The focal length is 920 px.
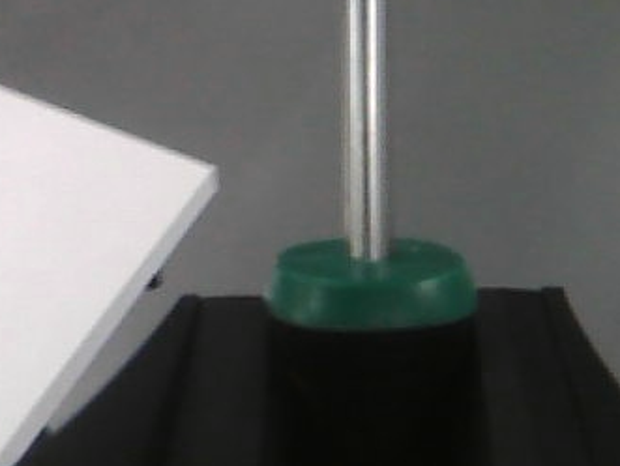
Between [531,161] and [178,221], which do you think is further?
[531,161]

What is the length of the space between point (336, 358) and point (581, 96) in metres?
1.653

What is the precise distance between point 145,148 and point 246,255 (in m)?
0.879

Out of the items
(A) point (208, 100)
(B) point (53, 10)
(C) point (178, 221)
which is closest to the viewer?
(C) point (178, 221)

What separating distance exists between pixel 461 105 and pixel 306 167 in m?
0.316

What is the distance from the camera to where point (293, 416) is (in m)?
0.097

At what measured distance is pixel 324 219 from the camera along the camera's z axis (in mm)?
1501

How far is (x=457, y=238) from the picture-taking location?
1.474m

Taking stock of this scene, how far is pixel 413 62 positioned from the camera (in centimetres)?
172.1

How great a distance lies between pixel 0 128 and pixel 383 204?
0.524 meters

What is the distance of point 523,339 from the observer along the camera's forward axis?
0.100 m

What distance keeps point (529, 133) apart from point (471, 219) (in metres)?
0.226

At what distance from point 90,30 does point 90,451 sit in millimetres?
1782

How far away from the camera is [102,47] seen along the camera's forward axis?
1743 mm

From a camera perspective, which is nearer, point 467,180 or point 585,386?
point 585,386

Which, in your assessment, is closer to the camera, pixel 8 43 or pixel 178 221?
pixel 178 221

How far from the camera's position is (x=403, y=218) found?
4.937ft

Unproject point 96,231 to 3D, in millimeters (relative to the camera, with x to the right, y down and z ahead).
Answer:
(-122, -2, 547)

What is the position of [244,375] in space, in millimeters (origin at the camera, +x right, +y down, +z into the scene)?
(-6, 14, 96)

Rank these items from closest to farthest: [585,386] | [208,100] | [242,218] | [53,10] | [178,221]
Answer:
[585,386], [178,221], [242,218], [208,100], [53,10]

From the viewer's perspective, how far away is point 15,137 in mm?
588

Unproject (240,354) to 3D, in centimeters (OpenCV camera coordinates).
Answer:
(-0.7, 1.3, 10.0)

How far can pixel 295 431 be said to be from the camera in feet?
0.318
